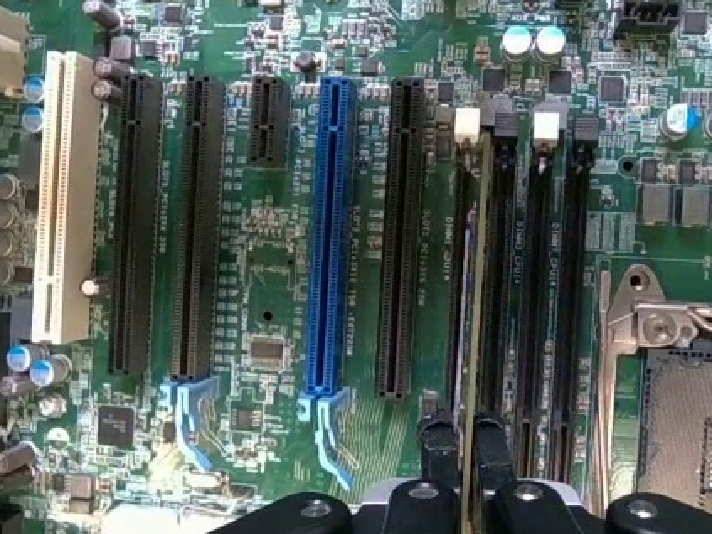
**what depth is the green motherboard near (276, 265) at
Answer in centimeters.**
20.2

**What's the distance from my viewpoint to the spot at (63, 349)? Answer in centimeters.**
21.4

**Work out how far the thin green ram near (460, 349) is from the camera's viewpoint. Answer in centimeters.**
18.9

**Which of these is closer to the viewer: the spot at (684, 427) or the spot at (5, 71)?**
spot at (684, 427)

